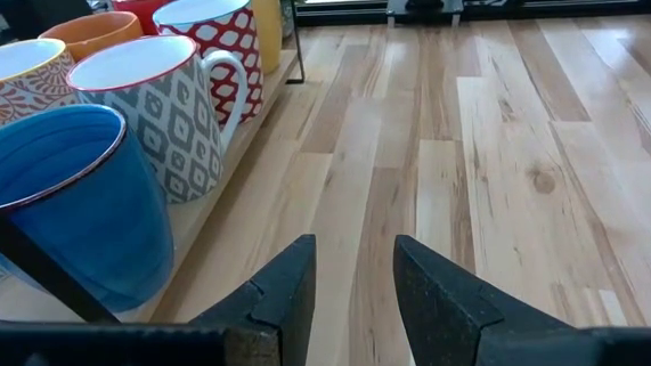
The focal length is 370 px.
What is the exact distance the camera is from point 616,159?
1.113 feet

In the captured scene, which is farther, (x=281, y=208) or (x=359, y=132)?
(x=359, y=132)

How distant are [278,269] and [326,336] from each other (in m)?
0.183

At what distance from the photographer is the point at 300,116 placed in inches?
17.83

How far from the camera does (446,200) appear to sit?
1.060 ft

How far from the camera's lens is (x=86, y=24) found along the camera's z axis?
365mm

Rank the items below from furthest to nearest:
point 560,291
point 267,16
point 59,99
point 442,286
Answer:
point 267,16 → point 59,99 → point 560,291 → point 442,286

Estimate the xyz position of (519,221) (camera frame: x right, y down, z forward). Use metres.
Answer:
(0.157, 0.032, 0.297)

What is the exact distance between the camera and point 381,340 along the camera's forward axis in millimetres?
237

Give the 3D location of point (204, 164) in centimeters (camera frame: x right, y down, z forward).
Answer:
(-9.4, -1.4, 28.6)

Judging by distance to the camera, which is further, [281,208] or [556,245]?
[281,208]

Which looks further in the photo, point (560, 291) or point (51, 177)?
point (560, 291)

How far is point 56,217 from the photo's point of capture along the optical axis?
15.7cm

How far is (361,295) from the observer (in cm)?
26.3

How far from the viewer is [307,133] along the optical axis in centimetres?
42.3

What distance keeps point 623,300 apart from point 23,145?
0.381 metres

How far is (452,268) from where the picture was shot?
8.3 cm

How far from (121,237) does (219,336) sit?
178mm

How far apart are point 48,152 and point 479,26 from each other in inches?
24.23

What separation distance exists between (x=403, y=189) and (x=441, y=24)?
0.420 metres

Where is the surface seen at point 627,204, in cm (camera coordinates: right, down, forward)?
(24.7, 1.8, 29.8)

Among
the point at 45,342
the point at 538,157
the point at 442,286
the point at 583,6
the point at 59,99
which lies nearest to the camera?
the point at 45,342

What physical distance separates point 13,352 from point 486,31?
675 mm
